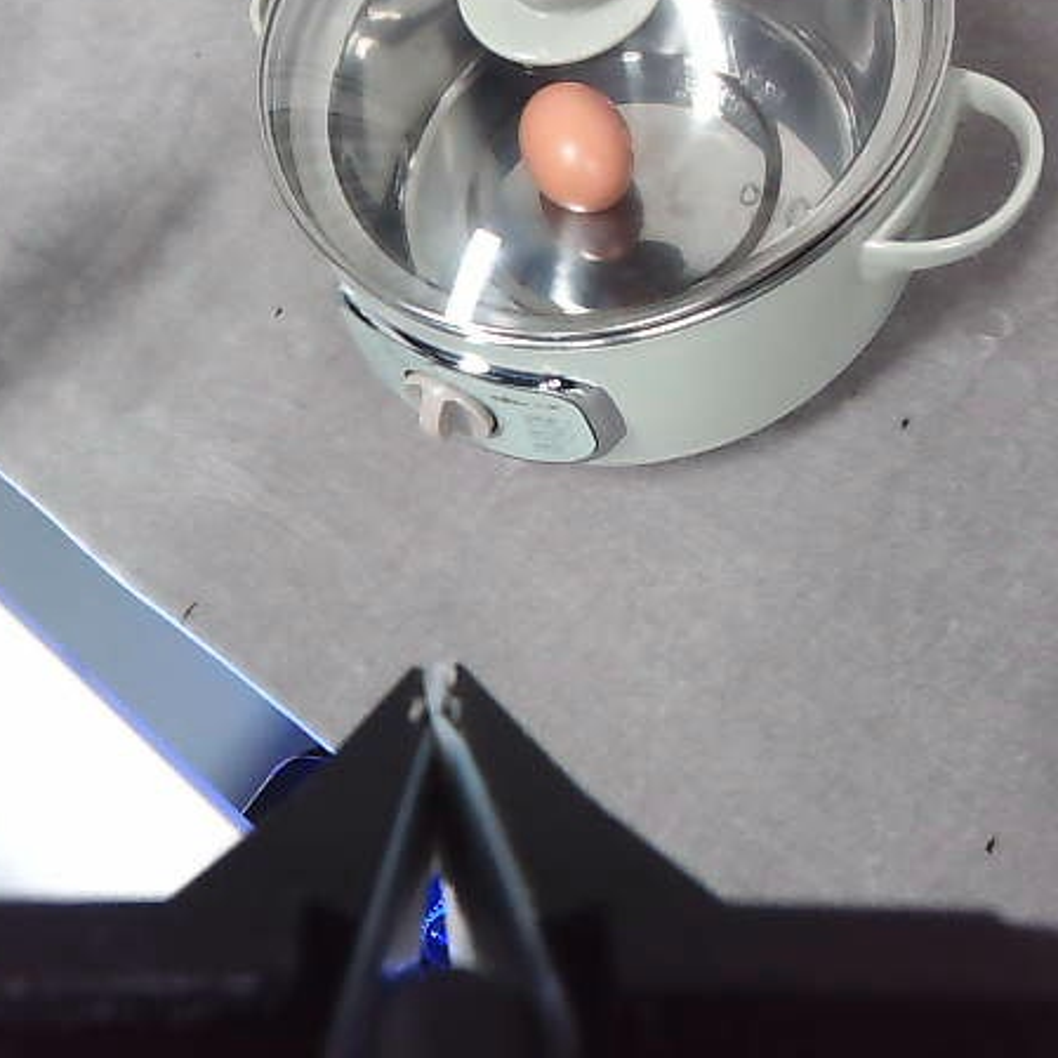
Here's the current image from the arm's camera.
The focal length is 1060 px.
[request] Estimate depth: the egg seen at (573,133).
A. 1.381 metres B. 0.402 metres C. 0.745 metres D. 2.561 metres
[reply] B
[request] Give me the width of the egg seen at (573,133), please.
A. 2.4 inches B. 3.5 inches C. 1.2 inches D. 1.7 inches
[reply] D
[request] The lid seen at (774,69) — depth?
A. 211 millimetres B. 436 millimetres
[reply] B
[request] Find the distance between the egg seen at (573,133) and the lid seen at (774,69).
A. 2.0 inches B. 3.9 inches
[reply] B
